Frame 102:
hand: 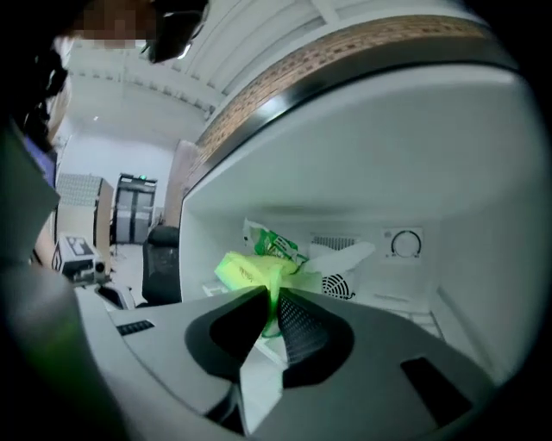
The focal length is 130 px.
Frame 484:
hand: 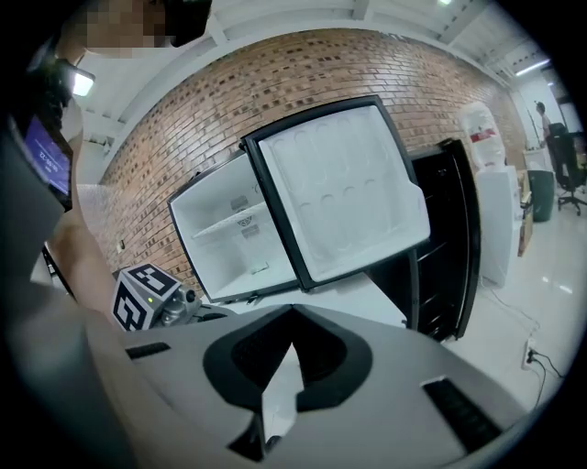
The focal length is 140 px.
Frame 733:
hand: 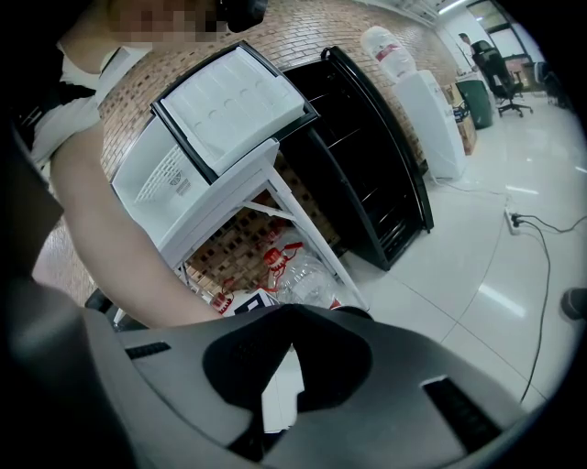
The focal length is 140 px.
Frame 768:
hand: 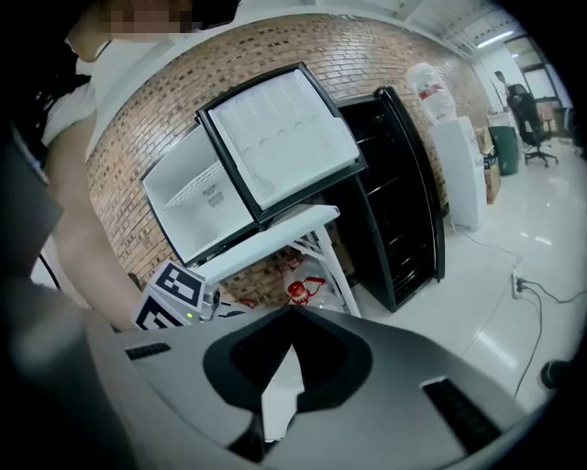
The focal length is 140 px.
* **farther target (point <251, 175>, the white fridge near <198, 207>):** the white fridge near <198, 207>
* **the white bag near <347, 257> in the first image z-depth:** 7.7 inches
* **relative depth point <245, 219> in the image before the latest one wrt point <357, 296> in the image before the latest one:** 12.4 inches
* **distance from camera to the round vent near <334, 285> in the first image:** 8.0 inches
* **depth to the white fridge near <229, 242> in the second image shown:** 25.5 inches
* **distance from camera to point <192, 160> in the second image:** 28.9 inches
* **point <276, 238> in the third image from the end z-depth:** 24.4 inches
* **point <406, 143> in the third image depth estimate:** 17.2 inches
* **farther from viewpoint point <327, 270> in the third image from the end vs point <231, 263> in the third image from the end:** point <231, 263> in the third image from the end
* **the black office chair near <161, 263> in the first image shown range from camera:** 35.3 inches
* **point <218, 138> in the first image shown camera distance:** 42.2 inches
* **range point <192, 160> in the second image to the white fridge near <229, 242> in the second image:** 25.5 inches
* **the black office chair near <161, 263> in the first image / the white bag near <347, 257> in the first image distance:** 52.4 inches
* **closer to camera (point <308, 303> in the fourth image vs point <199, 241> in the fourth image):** point <308, 303> in the fourth image
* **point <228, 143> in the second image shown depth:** 27.6 inches
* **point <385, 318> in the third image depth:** 18.0 inches
